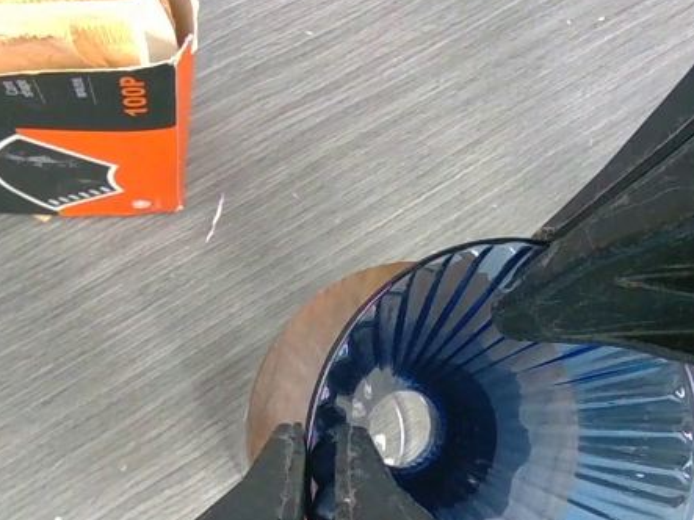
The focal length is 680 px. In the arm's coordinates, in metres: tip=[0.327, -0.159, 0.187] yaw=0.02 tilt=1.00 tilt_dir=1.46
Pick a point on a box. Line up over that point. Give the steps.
Box: pixel (58, 143)
Where the gripper would land: (249, 441)
Gap right in the image ≈ -0.077 m
Gap up in the image ≈ 0.107 m
Image right, in the arm's axes = (cos(yaw), sin(yaw)) = (cos(0.02), sin(0.02)) = (1.000, 0.020)
Image up, in the arm's axes = (-sin(yaw), cos(yaw)) = (-0.020, 1.000)
Move = gap right × image right + gap up × image up = -0.077 × (1.000, 0.020) + 0.107 × (-0.020, 1.000) = (-0.079, 0.105) m
New position = tip + move = (0.327, -0.159) + (-0.079, 0.105) = (0.248, -0.054) m
Distance to move = √((-0.079)² + 0.105²) = 0.131 m
Lined up before the move (within 0.02 m)? 0.131 ≥ 0.02, so no
